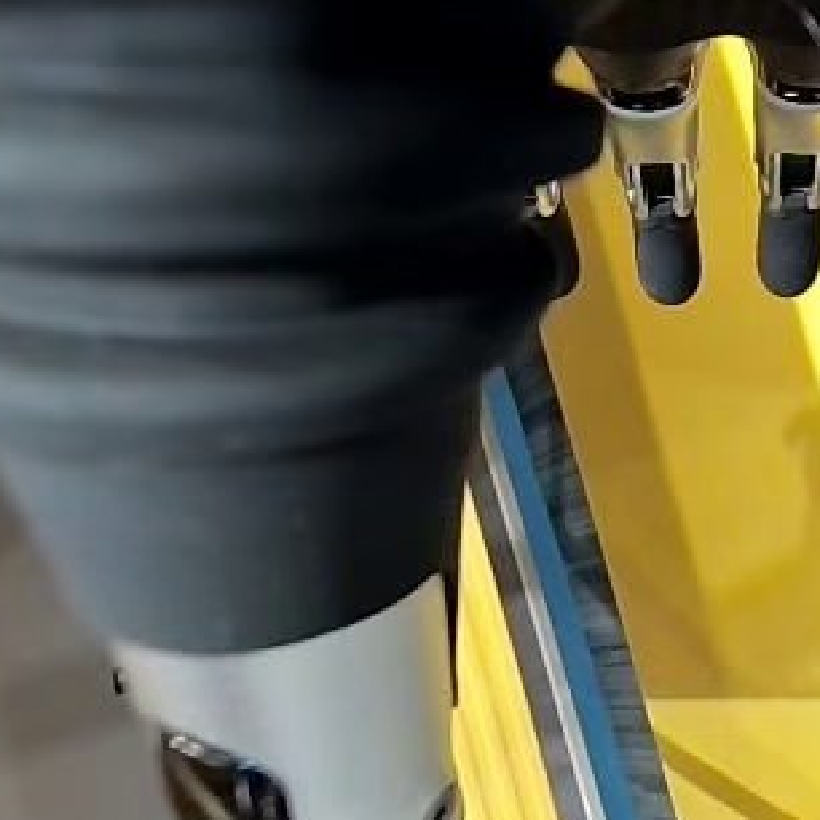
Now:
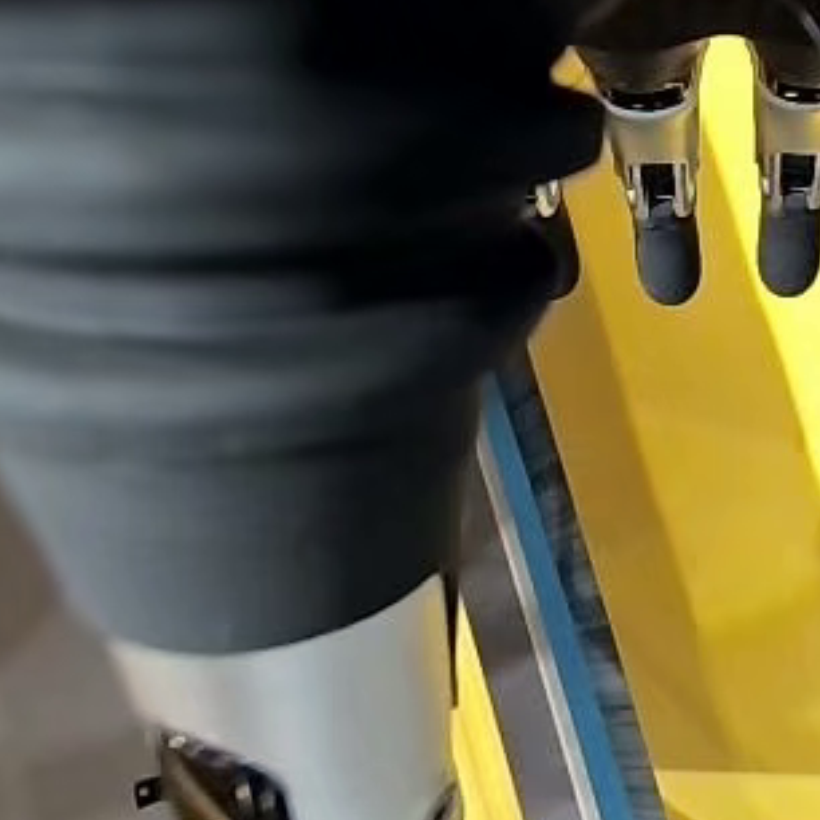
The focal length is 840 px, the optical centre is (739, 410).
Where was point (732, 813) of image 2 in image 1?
[728, 742]
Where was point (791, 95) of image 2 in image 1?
on the gripper
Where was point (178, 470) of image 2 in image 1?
on the gripper
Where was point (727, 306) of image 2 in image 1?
[731, 216]
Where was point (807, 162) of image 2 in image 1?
on the gripper
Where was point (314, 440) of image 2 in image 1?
on the gripper
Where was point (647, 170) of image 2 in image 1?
on the gripper
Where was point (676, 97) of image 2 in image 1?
on the gripper
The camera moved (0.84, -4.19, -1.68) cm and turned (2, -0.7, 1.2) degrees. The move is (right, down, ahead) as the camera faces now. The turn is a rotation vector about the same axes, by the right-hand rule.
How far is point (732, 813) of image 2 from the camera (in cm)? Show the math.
In image 1: (728, 742)
Lens distortion: small
Corrected for the turn = (728, 742) rotated by (-2, 0.7, -1.2) degrees = (746, 776)
Parallax in y = 776 − 813 = -37 px
Pixels from centre = 776 − 410 = 366 px
Depth = (focal length × move down − pixels from centre × move ahead) / parallax = (840 × (-4.19) − 366 × (-1.68)) / (-37) = (-3519.6 − (-614.88)) / (-37) = -2904.72 / (-37) = 78.5 cm
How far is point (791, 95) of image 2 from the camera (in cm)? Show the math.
In image 1: it moves with the camera, so can't triangulate
Depth by eye ≈ 13.9 cm
